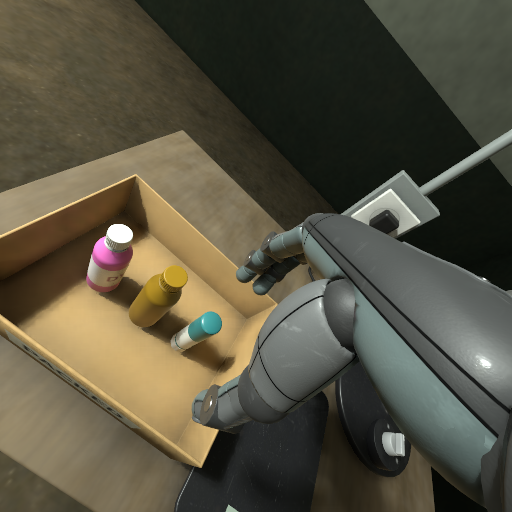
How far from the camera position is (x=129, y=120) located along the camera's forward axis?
143.5 cm

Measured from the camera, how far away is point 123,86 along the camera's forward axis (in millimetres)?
1539

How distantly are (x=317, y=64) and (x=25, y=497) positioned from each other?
2633mm

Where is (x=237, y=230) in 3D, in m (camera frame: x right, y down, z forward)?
(-0.037, -0.051, 0.498)

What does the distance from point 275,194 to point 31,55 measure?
157.4cm

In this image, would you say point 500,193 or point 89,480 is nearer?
point 89,480

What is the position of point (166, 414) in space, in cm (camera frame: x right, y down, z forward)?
(-10.2, 18.1, 28.3)

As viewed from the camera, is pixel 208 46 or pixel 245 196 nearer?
pixel 245 196

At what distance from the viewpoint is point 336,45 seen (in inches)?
69.77

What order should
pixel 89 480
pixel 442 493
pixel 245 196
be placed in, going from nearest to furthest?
pixel 89 480 < pixel 245 196 < pixel 442 493

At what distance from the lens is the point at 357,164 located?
2167 mm

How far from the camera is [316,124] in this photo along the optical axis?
211.4 cm

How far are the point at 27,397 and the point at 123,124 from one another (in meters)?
1.551

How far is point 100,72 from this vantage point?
4.856 ft

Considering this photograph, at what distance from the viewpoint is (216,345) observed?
35.6 cm

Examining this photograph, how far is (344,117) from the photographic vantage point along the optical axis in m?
2.004

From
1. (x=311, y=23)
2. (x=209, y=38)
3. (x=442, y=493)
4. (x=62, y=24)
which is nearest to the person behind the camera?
(x=442, y=493)

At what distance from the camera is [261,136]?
7.579ft

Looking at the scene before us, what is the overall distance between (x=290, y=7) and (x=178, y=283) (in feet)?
7.767

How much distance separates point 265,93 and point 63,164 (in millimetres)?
1720

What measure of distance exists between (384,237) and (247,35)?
2.537m

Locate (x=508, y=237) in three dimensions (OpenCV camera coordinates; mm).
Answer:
(2075, -152, 2031)

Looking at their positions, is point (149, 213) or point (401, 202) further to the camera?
point (401, 202)
